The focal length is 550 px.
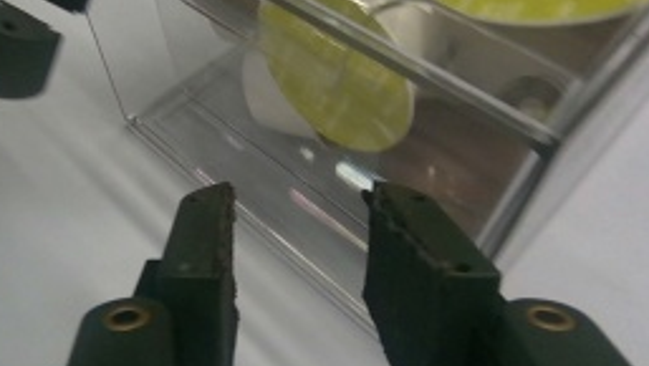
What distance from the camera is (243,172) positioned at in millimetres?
218

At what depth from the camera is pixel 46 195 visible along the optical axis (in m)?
0.208

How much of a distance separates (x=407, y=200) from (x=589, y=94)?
33 millimetres

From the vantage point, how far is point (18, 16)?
0.401 ft

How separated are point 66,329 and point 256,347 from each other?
0.215 ft

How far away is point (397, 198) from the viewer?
10.1cm

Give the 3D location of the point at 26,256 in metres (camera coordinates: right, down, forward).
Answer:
(-0.112, 0.027, 0.192)

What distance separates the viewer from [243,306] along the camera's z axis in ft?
0.608

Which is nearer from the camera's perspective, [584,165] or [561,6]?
[561,6]

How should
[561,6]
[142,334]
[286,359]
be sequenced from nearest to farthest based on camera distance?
1. [142,334]
2. [561,6]
3. [286,359]

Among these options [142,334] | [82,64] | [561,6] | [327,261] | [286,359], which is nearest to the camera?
[142,334]

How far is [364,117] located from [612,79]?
0.227ft

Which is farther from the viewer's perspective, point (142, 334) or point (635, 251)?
point (635, 251)

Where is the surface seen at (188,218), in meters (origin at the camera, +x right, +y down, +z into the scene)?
(-0.023, 0.006, 0.089)

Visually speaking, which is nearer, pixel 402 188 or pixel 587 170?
pixel 402 188

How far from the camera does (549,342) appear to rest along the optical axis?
0.070 meters

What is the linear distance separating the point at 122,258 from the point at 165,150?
0.170 feet

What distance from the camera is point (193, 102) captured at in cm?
24.0

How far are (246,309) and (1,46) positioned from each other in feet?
0.364

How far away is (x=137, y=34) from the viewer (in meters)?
0.269

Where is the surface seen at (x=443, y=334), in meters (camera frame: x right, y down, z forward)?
(0.016, 0.021, 0.080)

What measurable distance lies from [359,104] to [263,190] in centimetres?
7.3

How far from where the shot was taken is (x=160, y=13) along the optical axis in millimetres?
277
